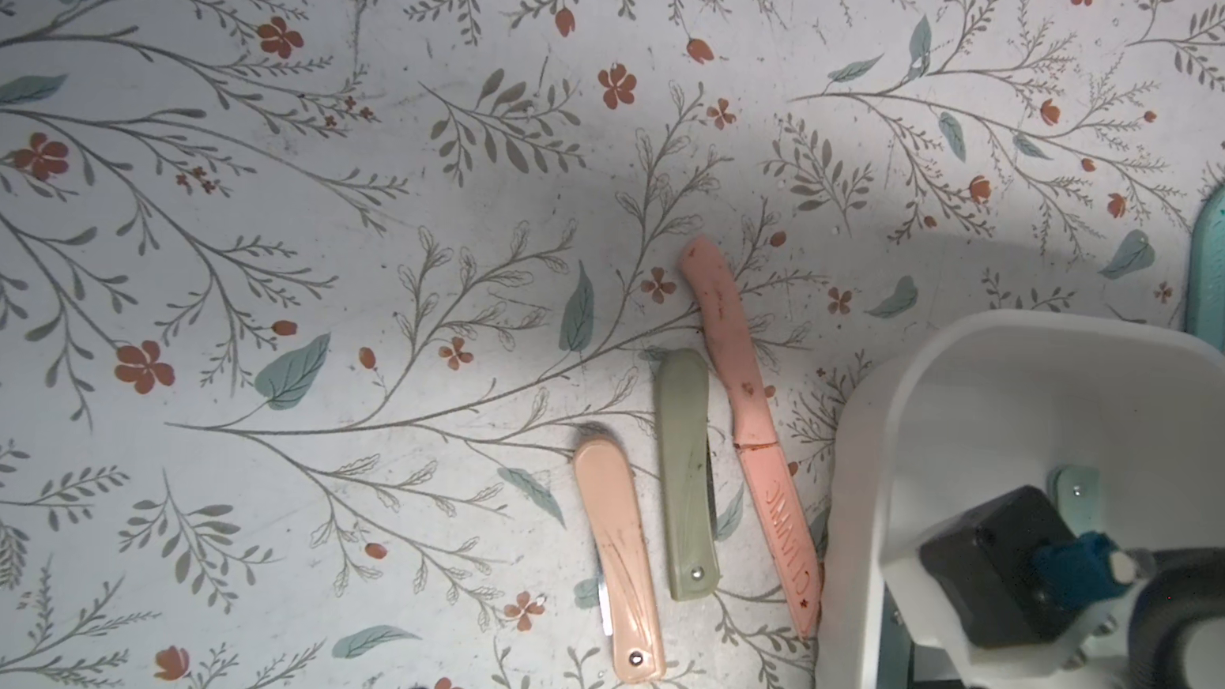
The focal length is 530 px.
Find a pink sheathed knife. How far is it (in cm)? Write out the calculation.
Pixel: (728, 336)
Edge pixels: (697, 238), (815, 623)
Size in the image = sqrt((815 - 697)^2 + (623 - 238)^2) = 403 px
Physical size: about 16.8 cm
Distance from the camera = focal length * physical size / size in the image = 530 * 16.8 / 403 = 22.1 cm
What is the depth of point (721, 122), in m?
0.235
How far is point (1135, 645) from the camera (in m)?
0.122
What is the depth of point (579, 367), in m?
0.227
